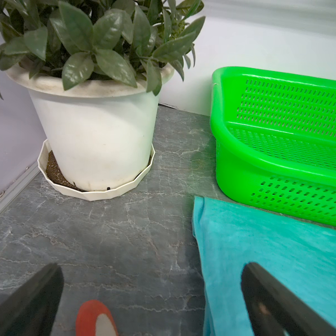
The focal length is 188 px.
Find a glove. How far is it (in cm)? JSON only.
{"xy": [96, 317], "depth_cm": 15.1}
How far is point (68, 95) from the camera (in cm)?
14.3
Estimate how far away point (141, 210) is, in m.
0.238
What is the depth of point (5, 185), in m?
0.277
